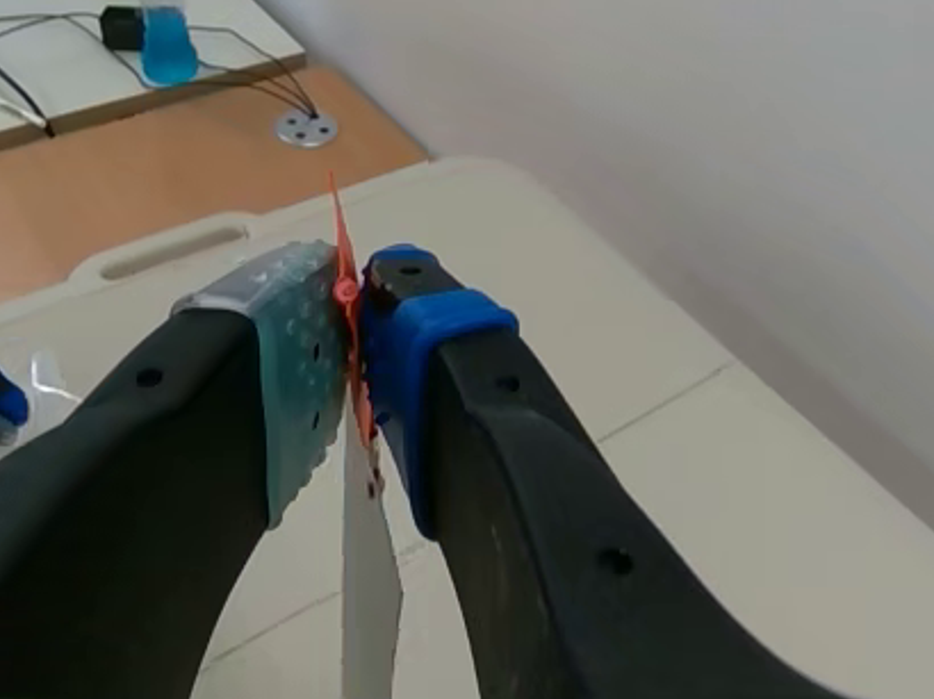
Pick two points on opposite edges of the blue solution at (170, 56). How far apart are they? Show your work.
Actual size ≈ 9.3 cm
Endpoints: (170, 7), (170, 85)
Apparent size = 85 - 7 = 78 px
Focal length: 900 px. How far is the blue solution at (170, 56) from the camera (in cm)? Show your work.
Distance = focal length * actual size / apparent size = 900 * 9.3 / 78 = 107.3 cm
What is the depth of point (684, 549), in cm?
47.8
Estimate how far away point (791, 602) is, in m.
0.460
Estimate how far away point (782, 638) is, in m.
0.445
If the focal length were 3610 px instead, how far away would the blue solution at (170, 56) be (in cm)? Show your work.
Distance = focal length * actual size / apparent size = 3610 * 9.3 / 78 = 430.4 cm
